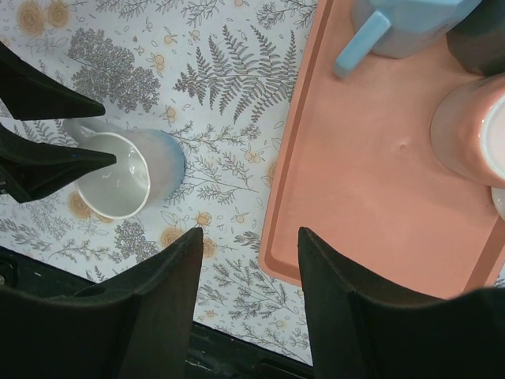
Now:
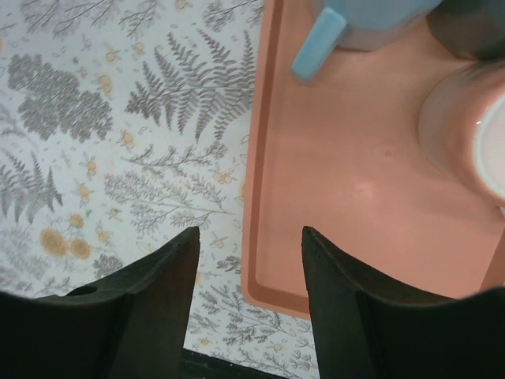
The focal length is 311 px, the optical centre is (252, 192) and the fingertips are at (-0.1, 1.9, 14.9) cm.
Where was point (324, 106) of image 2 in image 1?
[353, 102]
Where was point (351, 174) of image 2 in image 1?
[369, 163]
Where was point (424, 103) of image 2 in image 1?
[437, 107]
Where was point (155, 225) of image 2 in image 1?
[182, 196]
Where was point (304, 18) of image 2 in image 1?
[346, 26]
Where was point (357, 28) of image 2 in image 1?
[399, 29]
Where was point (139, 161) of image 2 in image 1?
[177, 135]
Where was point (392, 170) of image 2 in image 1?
[404, 162]
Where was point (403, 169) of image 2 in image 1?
[414, 162]
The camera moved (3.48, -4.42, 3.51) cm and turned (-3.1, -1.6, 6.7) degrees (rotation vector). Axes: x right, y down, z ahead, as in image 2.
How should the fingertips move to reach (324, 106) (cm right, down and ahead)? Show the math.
Match in image 1: (353, 102)
Lens distortion: small
Corrected for the turn = (353, 102) rotated by (3.1, 1.6, -6.7) degrees = (352, 70)
Disparity in y = 70 - 106 = -36 px
Pixels from centre = 70 - 192 = -122 px
Depth = (focal length * move down - pixels from centre * move ahead) / disparity = (311 * (-4.42) - (-122) * 3.51) / (-36) = (-1374.62 - (-428.22)) / (-36) = -946.4 / (-36) = 26.3 cm
Right of the camera = (x - centre x) * depth / focal length = (324 - 252) * 26.3 / 311 = 6.1 cm
Down from the camera = (y - centre y) * depth / focal length = (106 - 192) * 26.3 / 311 = -7.3 cm
Offset = (right, down, depth) - fingertips = (6.1, -7.3, 26.3) - (-0.1, 1.9, 14.9) = (6.2, -9.2, 11.4) cm
Is that point where the fingertips would close? no
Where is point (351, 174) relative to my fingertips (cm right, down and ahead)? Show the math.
Match in image 1: (369, 163)
Lens distortion: small
Corrected for the turn = (369, 163) rotated by (3.1, 1.6, -6.7) degrees = (375, 131)
Disparity in y = 131 - 174 = -43 px
Pixels from centre = 131 - 192 = -61 px
Depth = (focal length * move down - pixels from centre * move ahead) / disparity = (311 * (-4.42) - (-61) * 3.51) / (-43) = (-1374.62 - (-214.11)) / (-43) = -1160.51 / (-43) = 27.0 cm
Right of the camera = (x - centre x) * depth / focal length = (351 - 252) * 27.0 / 311 = 8.6 cm
Down from the camera = (y - centre y) * depth / focal length = (174 - 192) * 27.0 / 311 = -1.6 cm
Offset = (right, down, depth) - fingertips = (8.6, -1.6, 27.0) - (-0.1, 1.9, 14.9) = (8.7, -3.5, 12.1) cm
Is that point where the fingertips would close? no
